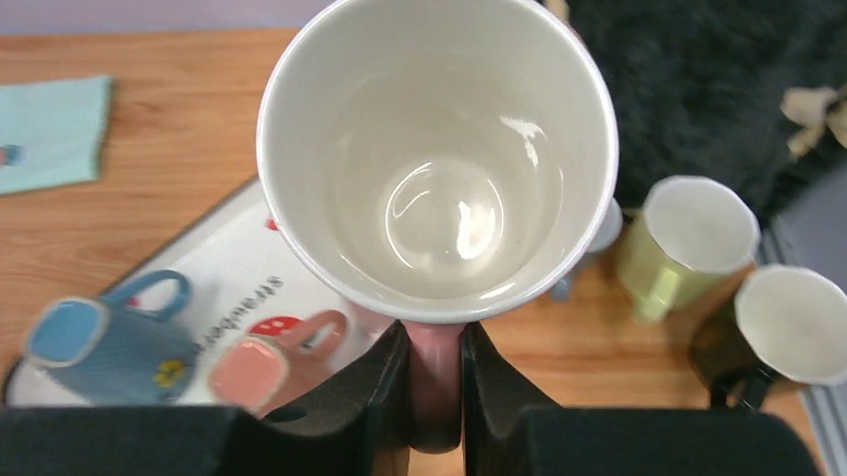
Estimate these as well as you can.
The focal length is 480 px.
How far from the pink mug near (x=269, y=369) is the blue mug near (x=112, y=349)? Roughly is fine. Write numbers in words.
five inches
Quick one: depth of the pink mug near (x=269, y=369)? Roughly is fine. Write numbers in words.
twelve inches
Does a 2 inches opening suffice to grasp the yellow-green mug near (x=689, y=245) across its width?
no
